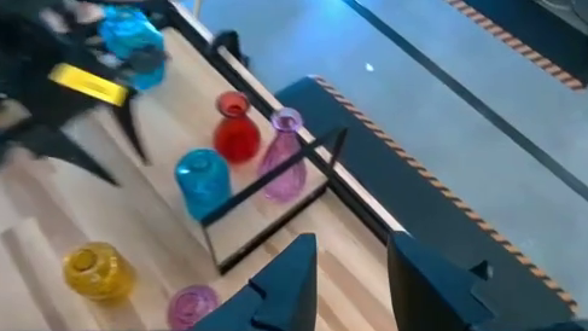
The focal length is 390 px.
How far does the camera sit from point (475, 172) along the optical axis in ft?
5.54

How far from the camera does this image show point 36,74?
0.971 feet

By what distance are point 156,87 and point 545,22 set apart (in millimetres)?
2483

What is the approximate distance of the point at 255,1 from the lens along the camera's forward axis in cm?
217.6

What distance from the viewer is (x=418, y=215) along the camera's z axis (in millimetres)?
1544

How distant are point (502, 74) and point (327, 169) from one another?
1.87 metres

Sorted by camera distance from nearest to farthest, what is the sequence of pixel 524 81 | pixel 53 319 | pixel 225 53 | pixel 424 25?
pixel 53 319 → pixel 225 53 → pixel 524 81 → pixel 424 25

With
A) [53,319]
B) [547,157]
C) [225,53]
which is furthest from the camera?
[547,157]

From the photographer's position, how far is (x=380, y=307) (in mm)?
527

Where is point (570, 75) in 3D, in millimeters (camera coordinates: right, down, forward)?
(1507, -491, 2052)

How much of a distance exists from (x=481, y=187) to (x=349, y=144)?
0.60m

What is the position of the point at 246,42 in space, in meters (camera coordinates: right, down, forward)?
(-0.232, -0.613, 2.007)

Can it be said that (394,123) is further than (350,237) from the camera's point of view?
Yes

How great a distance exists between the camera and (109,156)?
0.62 meters

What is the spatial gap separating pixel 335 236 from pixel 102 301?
0.32 meters

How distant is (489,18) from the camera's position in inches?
88.40

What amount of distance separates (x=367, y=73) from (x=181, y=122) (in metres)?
1.49

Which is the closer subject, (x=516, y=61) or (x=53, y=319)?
(x=53, y=319)

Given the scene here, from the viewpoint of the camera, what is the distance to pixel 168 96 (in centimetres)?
63.5

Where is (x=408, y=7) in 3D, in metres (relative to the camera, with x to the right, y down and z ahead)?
(0.659, -0.901, 2.238)

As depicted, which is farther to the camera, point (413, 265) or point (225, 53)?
point (225, 53)

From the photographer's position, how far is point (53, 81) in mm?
288

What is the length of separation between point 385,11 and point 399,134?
84.8 cm
